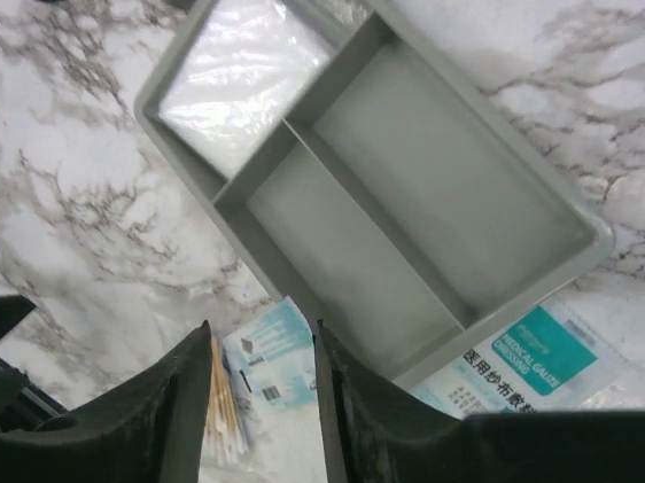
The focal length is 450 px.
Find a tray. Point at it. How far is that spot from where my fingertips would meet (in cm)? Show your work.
Where the fingertips would meet: pixel (262, 337), depth ≈ 14.9 cm
Tray: pixel (394, 207), depth ≈ 24.8 cm
Forward = object depth - fingertip depth = 24.8 - 14.9 = 9.9 cm
Right of the fingertips ≈ 6.9 cm
Down from the fingertips ≈ -5.9 cm
Distance = sqrt(forward^2 + right^2 + down^2) = sqrt(9.9^2 + 6.9^2 + (-5.9)^2) = 13.4 cm
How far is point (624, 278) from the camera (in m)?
0.203
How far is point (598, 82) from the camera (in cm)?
19.7
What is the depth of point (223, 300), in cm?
31.6
